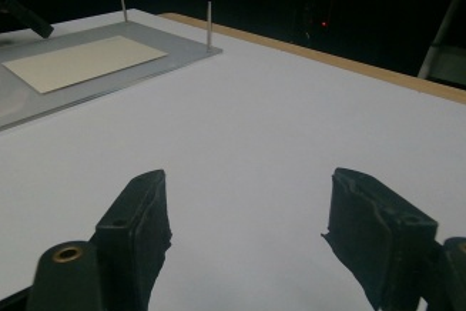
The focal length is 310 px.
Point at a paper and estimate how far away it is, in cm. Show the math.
Pixel: (54, 69)
Edges: (21, 78), (150, 47)
Apparent span = √((150 − 21)² + (78 − 47)²) = 133 px
Physical span ≈ 18.1 cm
Depth = focal length × physical span / apparent span = 310 × 18.1 / 133 = 42.2 cm
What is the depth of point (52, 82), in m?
0.374
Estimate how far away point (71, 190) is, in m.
0.229
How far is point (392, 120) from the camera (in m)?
0.317
